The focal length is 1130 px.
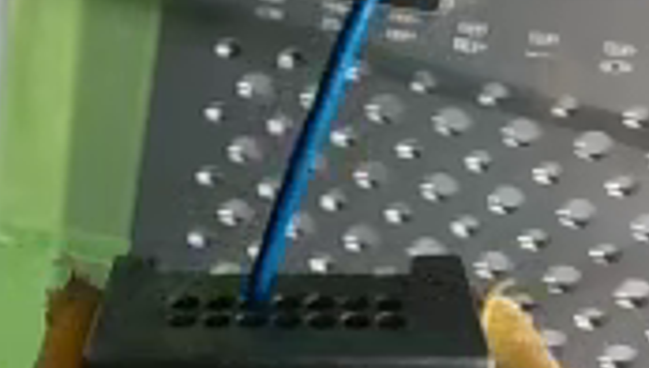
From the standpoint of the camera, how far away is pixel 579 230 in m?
0.33

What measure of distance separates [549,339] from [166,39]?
0.15 meters

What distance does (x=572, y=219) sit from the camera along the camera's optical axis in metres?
0.33

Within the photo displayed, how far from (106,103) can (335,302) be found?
233 mm

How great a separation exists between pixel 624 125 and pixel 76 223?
0.17 metres

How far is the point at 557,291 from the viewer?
33.4 cm

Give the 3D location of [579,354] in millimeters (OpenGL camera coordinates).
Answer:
(75, -50, -336)

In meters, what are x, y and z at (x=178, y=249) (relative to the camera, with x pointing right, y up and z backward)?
(-0.047, -0.021, -0.357)

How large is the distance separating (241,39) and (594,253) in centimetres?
12.1

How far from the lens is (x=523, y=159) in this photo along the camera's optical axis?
328 mm

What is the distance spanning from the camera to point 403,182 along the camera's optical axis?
1.106 feet

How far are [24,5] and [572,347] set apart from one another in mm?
197

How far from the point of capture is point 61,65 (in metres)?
0.35

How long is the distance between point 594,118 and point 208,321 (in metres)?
0.21

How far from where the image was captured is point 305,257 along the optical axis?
0.35 meters

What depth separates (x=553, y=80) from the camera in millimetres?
322

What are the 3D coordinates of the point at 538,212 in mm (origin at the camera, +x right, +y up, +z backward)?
(62, -8, -330)

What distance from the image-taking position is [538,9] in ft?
1.05
